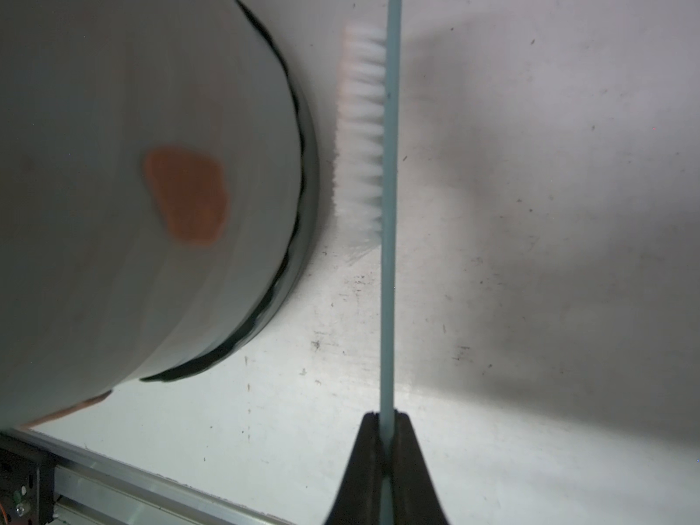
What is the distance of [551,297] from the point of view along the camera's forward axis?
12.6cm

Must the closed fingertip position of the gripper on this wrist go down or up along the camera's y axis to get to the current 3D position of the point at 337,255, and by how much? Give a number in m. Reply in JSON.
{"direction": "up", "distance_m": 0.054}

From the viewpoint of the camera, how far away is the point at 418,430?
14.9 centimetres

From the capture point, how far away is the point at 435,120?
0.471 feet

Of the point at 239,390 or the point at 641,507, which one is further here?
the point at 239,390

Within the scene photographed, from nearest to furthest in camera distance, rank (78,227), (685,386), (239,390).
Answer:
1. (78,227)
2. (685,386)
3. (239,390)

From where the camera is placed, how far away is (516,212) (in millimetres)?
131

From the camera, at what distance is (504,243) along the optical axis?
133mm

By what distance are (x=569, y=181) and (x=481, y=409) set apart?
10.7 cm

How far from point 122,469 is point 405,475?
0.884 feet

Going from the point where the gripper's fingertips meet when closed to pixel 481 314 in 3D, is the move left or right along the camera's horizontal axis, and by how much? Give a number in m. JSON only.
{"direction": "right", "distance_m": 0.054}

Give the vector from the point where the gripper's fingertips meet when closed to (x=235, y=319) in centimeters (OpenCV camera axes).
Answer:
(-6.1, -2.6, 4.6)

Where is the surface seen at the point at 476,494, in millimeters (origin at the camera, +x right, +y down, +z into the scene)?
(63, 106, 139)

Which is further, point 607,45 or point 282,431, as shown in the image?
point 282,431

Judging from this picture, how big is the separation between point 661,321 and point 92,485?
38.1cm

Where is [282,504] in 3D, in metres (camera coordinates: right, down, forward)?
(-0.039, 0.136, 0.182)

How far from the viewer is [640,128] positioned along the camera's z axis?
112mm

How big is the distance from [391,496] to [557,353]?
4.21 inches

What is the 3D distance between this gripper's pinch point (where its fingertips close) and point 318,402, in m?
0.085

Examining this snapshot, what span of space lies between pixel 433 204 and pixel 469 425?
103mm

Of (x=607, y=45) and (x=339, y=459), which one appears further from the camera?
(x=339, y=459)

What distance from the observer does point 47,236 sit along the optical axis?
0.068 m

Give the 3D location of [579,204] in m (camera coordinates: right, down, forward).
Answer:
(0.102, -0.024, 0.121)

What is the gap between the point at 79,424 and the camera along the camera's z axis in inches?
9.90

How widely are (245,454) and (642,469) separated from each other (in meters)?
0.207

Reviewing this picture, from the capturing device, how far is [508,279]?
0.133 meters

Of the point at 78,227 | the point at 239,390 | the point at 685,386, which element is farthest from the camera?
the point at 239,390
